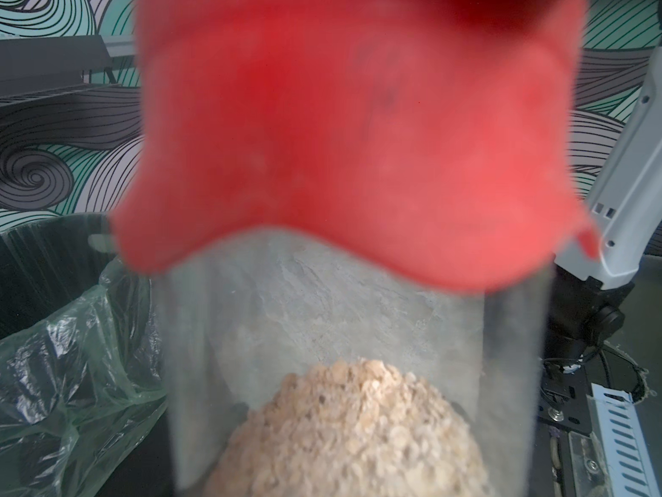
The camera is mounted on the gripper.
What's the distance from my viewpoint to the spot at pixel [57, 30] (centimeters)?
48.6 centimeters
What's the distance from my viewpoint to the spot at pixel [154, 354] (centimeters)?
21.4 centimeters
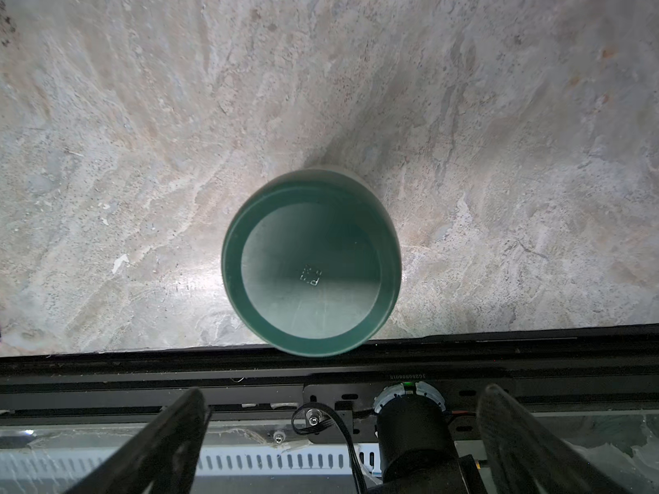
What's the distance from my viewpoint to the spot at pixel [251, 23] (centimeters)?
19.9 centimeters
What's the distance from my viewpoint to the spot at pixel [616, 173] (centimeters)?
21.7 centimeters
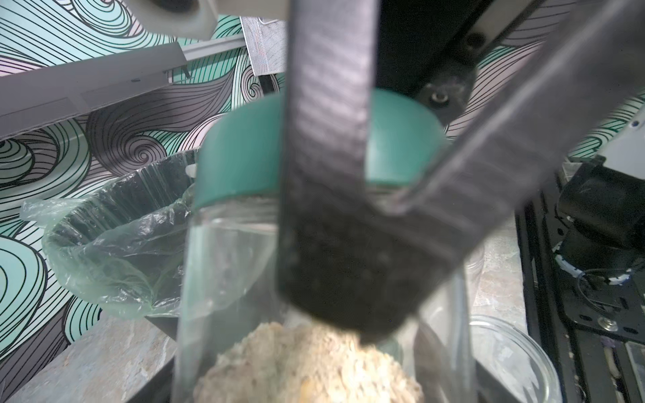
What's the distance from my viewpoint to the spot at pixel [100, 91] (centimeters)?
33.9 centimeters
What's the distance from my viewpoint to the spot at pixel [501, 240] (centimeters)?
38.9 centimeters
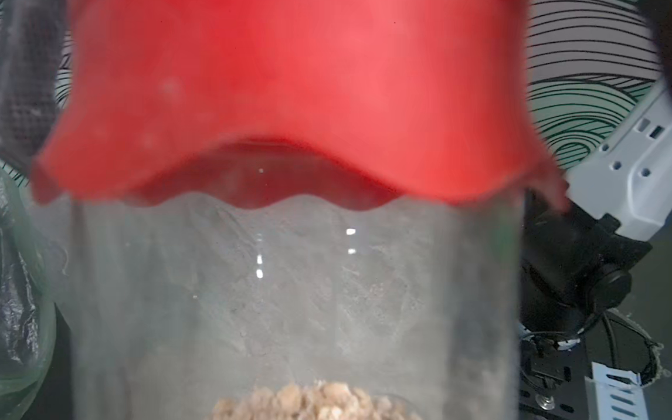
What's the distance from my viewpoint to the spot at pixel [20, 280] (centimeters)?
19.5 centimeters
What's the distance from my viewpoint to the spot at pixel [569, 0] (centimeters)?
56.0 centimeters
